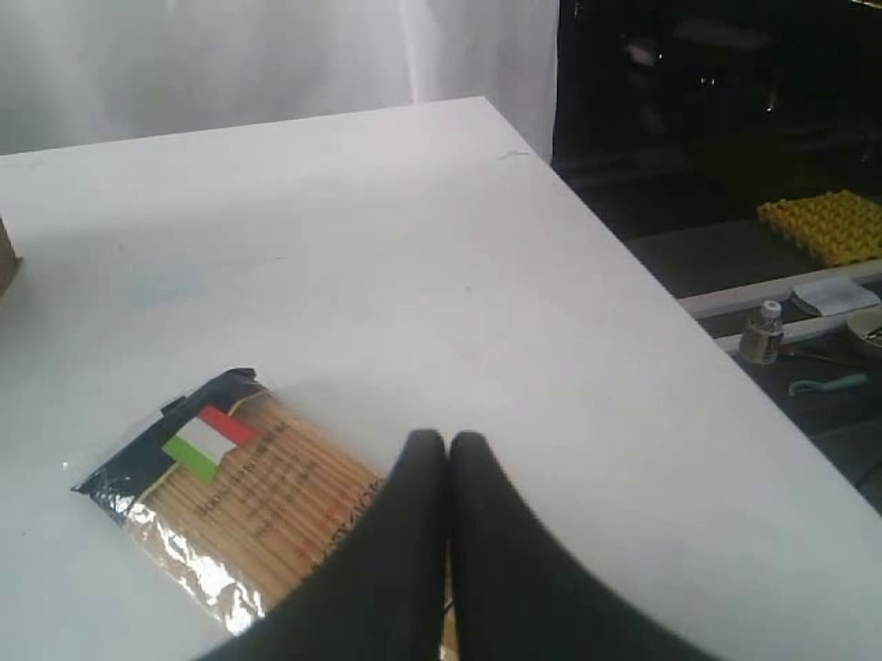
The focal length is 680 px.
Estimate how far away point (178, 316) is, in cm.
44.1
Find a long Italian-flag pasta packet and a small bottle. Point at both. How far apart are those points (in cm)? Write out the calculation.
Long Italian-flag pasta packet: at (234, 492), depth ≈ 29.9 cm
Small bottle: at (764, 331), depth ≈ 101.7 cm
Offset across the image ≈ 57.4 cm
Depth offset = 101.7 − 29.9 = 71.8 cm
Straight-line distance = √(offset across the image² + depth offset²) = √(57.4² + 71.8²) = 91.9 cm
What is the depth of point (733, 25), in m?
1.721
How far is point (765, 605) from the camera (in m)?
0.283
